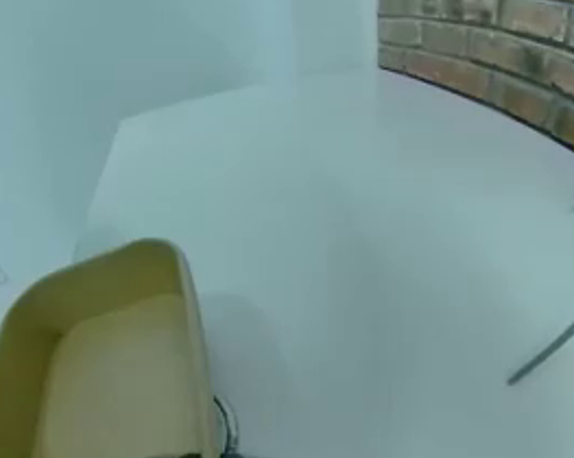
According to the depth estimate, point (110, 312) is 17.7cm from the camera.
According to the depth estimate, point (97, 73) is 71.2cm from the camera.
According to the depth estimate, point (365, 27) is 74.0cm from the camera.
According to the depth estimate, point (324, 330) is 19.1cm from the camera.
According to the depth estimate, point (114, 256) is 17.0cm from the camera.
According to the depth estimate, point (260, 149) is 42.2cm from the camera.
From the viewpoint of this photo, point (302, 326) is 19.4cm away.
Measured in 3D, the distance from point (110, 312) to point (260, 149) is 29.7cm.
